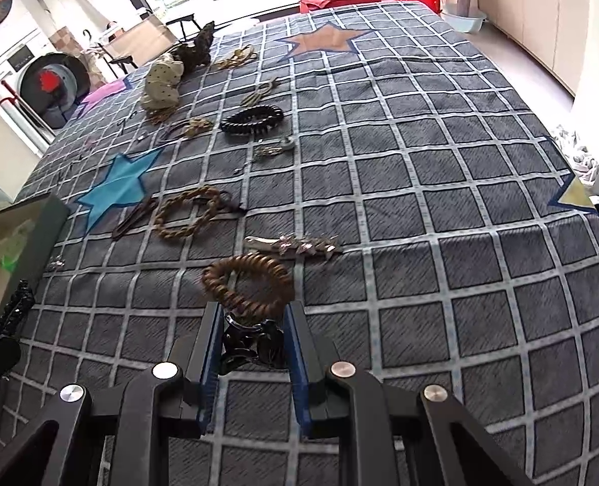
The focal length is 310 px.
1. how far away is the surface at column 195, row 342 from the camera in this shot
8.4 centimetres
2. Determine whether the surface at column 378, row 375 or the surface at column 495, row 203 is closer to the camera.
the surface at column 378, row 375
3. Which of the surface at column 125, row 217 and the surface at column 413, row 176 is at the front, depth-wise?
the surface at column 413, row 176
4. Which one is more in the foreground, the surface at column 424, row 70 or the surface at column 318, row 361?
the surface at column 318, row 361
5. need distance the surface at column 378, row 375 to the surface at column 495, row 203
13.7 centimetres
